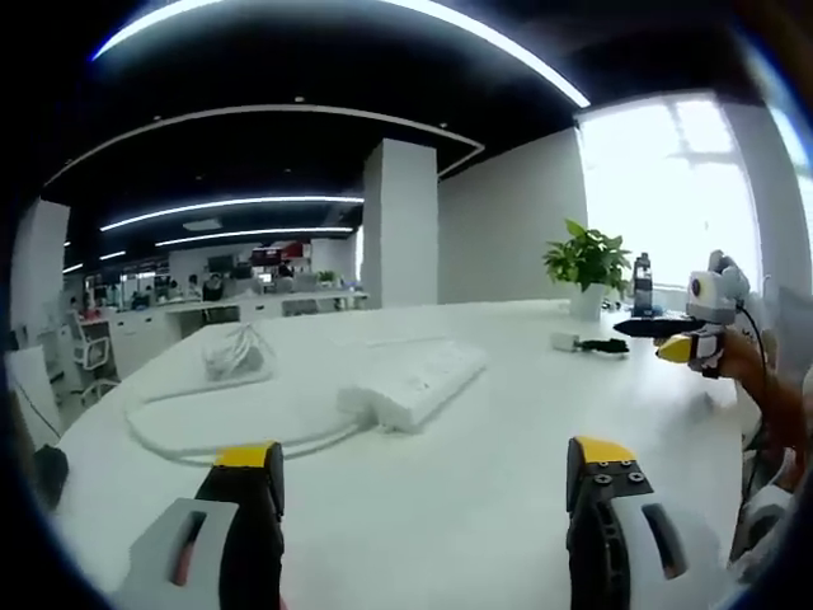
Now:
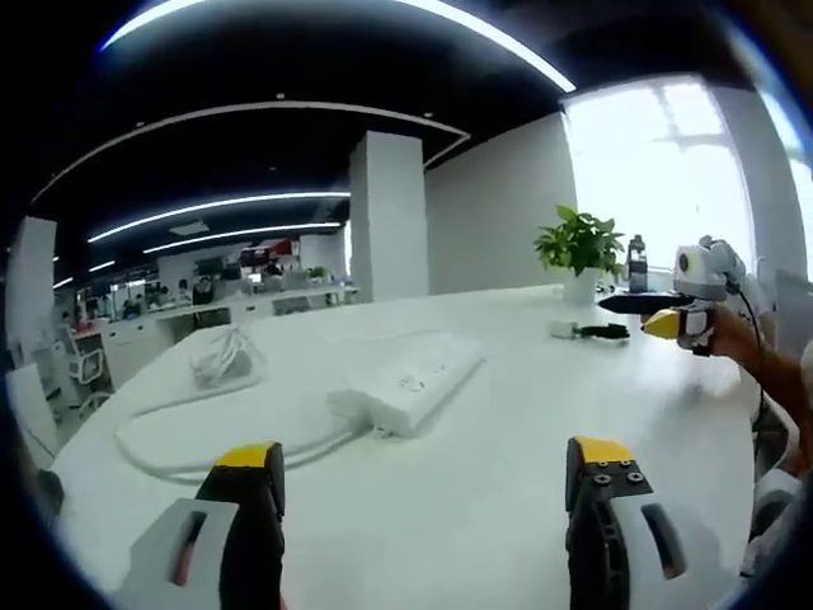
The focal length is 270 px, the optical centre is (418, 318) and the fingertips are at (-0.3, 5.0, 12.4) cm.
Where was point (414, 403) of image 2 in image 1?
[419, 402]
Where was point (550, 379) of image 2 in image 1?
[549, 387]
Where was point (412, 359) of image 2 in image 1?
[418, 362]
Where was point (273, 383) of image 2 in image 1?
[284, 378]
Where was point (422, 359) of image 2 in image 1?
[428, 362]
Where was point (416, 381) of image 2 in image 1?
[421, 382]
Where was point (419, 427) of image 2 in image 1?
[423, 424]
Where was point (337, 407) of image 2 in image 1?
[343, 403]
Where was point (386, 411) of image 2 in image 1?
[392, 408]
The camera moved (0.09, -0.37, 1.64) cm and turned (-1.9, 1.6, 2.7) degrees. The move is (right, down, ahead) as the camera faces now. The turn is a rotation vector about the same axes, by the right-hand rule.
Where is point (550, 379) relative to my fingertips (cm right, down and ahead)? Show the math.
In image 1: (549, 387)
Lens distortion: too large to triangulate
Depth ≈ 28.4 cm
Right of the camera ≈ 15.6 cm
Down from the camera ≈ 7.1 cm
From the fingertips = (right, down, depth) - fingertips = (15.6, 7.1, 28.4) - (-0.3, 5.0, 12.4) = (15.9, 2.1, 16.0) cm
Between the fingers? no
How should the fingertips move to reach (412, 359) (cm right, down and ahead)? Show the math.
In image 1: (418, 362)
Lens distortion: small
Without the rotation = (418, 362) rotated by (1.9, -1.6, -2.7) degrees = (412, 353)
Shift in y = 353 - 359 = -6 px, too small to triangulate
Depth ≈ 28.7 cm
Right of the camera = (x - centre x) × depth / focal length = (412 - 418) × 28.7 / 270 = -0.6 cm
Down from the camera = (y - centre y) × depth / focal length = (359 - 318) × 28.7 / 270 = 4.4 cm
From the fingertips = (right, down, depth) - fingertips = (-0.6, 4.4, 28.7) - (-0.3, 5.0, 12.4) = (-0.3, -0.6, 16.3) cm
Between the fingers? no
